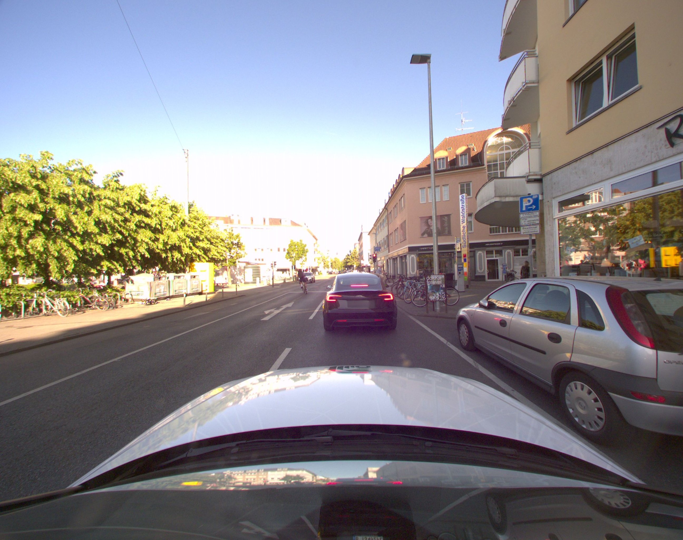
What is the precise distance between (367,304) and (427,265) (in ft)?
93.2

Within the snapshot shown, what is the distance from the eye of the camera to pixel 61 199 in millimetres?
11330

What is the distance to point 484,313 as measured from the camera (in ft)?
13.2

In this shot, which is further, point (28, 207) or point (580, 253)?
point (28, 207)

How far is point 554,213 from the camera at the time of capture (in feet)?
26.9

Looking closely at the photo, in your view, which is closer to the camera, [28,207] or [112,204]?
[28,207]

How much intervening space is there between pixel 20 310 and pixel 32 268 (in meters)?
1.65

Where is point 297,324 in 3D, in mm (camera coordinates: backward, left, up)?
(-7305, 1403, -1591)

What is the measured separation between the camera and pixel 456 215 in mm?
25652

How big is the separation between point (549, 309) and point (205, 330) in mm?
7509

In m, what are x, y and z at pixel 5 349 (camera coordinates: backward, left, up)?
(-5.92, 7.89, -1.84)

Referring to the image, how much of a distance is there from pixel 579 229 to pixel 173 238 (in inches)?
791

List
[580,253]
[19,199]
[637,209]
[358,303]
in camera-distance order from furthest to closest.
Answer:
[637,209] > [19,199] > [580,253] > [358,303]

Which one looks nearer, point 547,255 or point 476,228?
point 547,255

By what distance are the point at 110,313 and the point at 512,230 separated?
29489mm

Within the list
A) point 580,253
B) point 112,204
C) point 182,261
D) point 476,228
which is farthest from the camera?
point 476,228

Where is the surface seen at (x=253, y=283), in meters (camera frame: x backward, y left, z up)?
(-36.98, 13.44, -2.07)

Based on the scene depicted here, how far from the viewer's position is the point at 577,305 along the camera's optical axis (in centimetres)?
249

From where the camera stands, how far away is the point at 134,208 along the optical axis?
14226 mm

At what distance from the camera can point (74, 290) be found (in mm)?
13009

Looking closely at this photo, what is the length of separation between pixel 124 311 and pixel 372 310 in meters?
12.0

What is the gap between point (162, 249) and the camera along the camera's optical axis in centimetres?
1634

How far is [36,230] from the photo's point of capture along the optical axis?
10.3 metres
